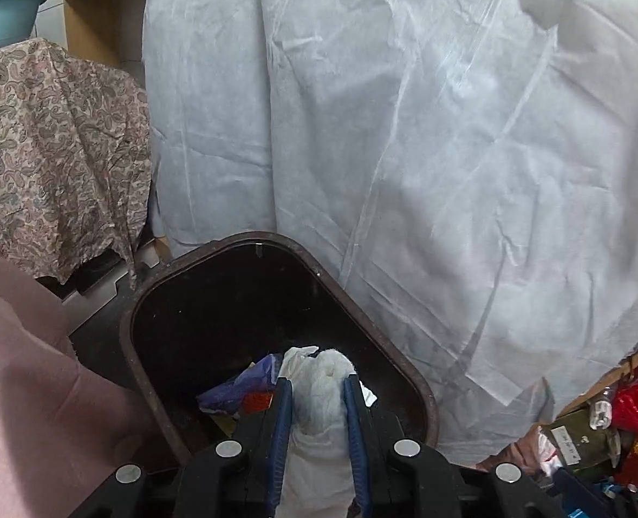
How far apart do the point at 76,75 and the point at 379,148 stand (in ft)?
2.137

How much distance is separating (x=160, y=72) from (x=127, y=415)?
432 mm

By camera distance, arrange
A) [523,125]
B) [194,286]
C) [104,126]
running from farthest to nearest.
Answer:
[104,126], [194,286], [523,125]

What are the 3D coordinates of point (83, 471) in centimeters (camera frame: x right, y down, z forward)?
(-12.6, 10.6, 11.4)

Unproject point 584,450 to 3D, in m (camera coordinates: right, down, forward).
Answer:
(0.476, 0.317, 0.370)

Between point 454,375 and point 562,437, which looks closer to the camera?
point 454,375

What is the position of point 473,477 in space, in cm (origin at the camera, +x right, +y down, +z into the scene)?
(4.0, 5.4, 6.4)

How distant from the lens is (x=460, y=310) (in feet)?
0.857

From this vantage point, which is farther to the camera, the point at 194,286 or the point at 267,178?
the point at 267,178

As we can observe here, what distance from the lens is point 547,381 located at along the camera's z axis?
239mm

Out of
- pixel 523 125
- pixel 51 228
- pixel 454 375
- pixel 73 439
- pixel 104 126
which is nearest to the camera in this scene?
pixel 73 439

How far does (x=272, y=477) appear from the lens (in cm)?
6.5

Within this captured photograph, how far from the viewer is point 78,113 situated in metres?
0.504

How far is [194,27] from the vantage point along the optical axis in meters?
0.320

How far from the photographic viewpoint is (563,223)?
0.629 ft

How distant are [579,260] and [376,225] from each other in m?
0.174

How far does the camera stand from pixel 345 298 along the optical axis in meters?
0.320

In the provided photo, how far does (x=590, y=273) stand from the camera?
18.6 centimetres

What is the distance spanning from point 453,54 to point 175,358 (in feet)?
1.403

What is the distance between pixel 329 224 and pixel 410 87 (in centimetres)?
16.2

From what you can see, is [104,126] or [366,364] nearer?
[366,364]

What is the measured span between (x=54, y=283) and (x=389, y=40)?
0.867 m

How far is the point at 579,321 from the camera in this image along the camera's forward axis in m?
0.198
